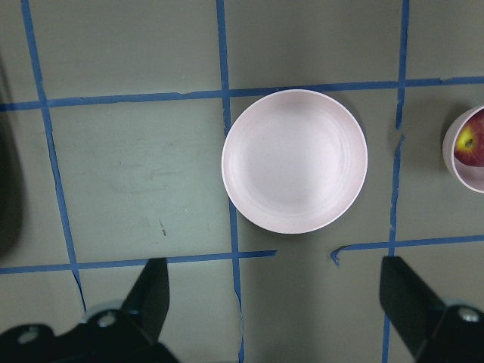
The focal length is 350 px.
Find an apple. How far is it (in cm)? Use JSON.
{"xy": [470, 143], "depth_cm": 48.9}
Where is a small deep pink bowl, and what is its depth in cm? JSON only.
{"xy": [470, 175], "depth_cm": 50.6}
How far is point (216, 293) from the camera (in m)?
0.55
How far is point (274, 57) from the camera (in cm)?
46.8
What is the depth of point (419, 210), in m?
0.53
